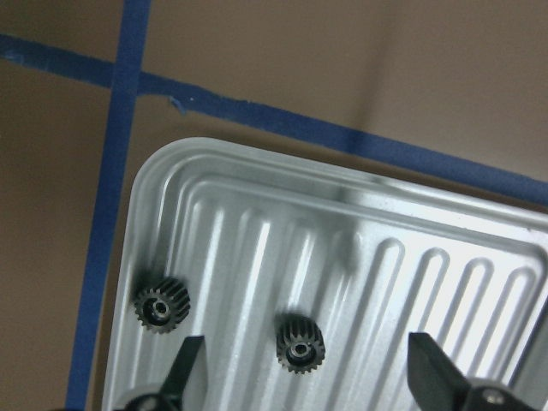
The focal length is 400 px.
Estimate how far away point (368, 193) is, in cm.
16.4
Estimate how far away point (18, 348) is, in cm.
18.9
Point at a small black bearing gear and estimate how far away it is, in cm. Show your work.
Position in the image: (163, 304)
Opposite edges: (138, 320), (187, 293)
Apparent span = √((187 − 138)² + (320 − 293)²) = 56 px
Real span ≈ 2.3 cm
Depth = focal length × real span ÷ apparent span = 400 × 2.3 ÷ 56 = 16.4 cm
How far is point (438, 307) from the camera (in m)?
0.179
